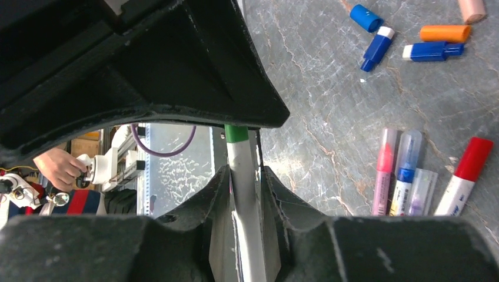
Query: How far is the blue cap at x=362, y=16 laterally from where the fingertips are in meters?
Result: 0.113m right
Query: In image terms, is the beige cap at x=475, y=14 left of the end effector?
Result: No
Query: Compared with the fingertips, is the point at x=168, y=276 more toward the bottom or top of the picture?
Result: Bottom
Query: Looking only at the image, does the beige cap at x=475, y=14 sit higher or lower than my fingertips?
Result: Higher
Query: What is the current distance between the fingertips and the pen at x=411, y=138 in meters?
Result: 0.150m
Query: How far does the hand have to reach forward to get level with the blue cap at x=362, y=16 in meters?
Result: 0.170m
